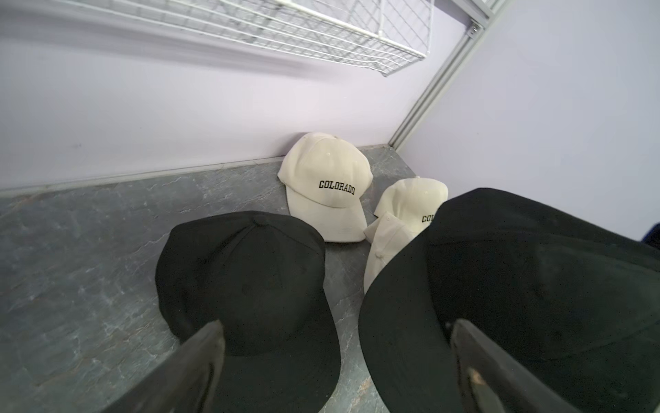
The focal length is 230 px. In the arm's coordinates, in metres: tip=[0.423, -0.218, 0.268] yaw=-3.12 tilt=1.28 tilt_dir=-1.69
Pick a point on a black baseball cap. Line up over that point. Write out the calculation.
Black baseball cap: pixel (241, 265)
Going straight down, the gripper lands at: (246, 406)
Offset right in the picture ≈ -0.042 m
Offset up in the picture ≈ 0.094 m
Picture right, in the arm's axes = (cos(yaw), sin(yaw)) = (cos(-3.12), sin(-3.12)) = (-1.000, -0.022)
Picture up, in the arm's axes = (-sin(yaw), cos(yaw)) = (0.022, -1.000)
Move = offset right × picture right + offset up × picture up = -0.042 × (-1.000, -0.022) + 0.094 × (0.022, -1.000) = (0.044, -0.093) m
Target = tip + move = (0.423, -0.218) + (0.044, -0.093) = (0.467, -0.311) m
Length of the move = √(0.044² + (-0.093)²) = 0.103 m
Lined up to begin with (within 0.02 m)? 0.103 ≥ 0.02, so no
